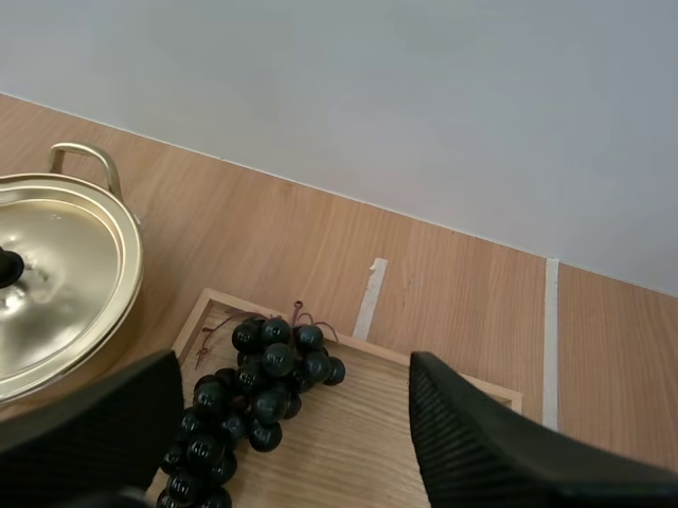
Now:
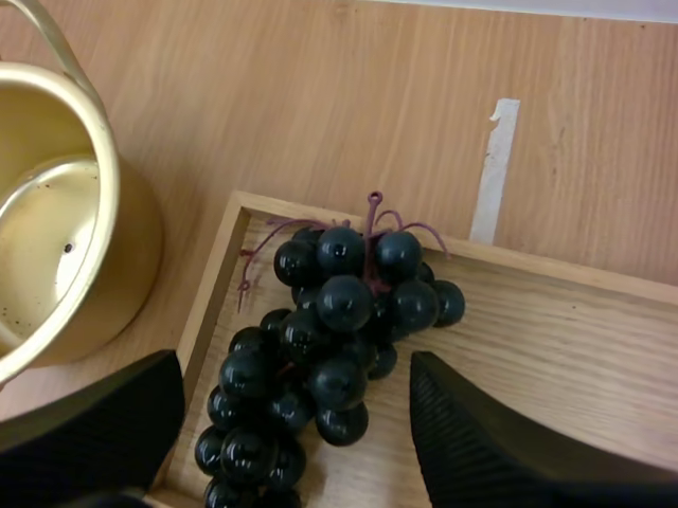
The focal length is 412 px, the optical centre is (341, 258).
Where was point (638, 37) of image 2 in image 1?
[450, 238]
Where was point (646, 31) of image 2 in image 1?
[454, 235]
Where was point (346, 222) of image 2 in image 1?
[279, 317]
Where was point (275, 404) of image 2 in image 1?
[224, 423]
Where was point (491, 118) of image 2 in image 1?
[370, 267]
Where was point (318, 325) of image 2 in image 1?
[260, 371]
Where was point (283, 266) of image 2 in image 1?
[238, 337]
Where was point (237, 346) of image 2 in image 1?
[203, 384]
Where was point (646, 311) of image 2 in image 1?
hidden
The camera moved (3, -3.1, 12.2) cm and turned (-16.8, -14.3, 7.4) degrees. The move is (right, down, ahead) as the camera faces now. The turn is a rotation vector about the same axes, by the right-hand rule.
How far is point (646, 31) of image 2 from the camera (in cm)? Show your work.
In image 1: (454, 235)
Lens distortion: small
Corrected for the turn = (454, 235) rotated by (16.8, 14.3, -7.4) degrees = (576, 72)
Parallax in x = 576 - 646 = -70 px
Pixels from centre = 576 - 341 = 235 px
Depth = (focal length * move right - pixels from centre * move ahead) / parallax = (412 * 3 - 235 * 12.2) / (-70) = (1236 - 2867) / (-70) = -1631 / (-70) = 23.3 cm
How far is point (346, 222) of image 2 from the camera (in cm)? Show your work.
In image 1: (279, 317)
Lens distortion: small
Corrected for the turn = (279, 317) rotated by (16.8, 14.3, -7.4) degrees = (383, 196)
Parallax in x = 383 - 346 = 37 px
Pixels from centre = 383 - 341 = 42 px
Depth = (focal length * move right - pixels from centre * move ahead) / parallax = (412 * 3 - 42 * 12.2) / 37 = (1236 - 512.4) / 37 = 723.6 / 37 = 19.6 cm
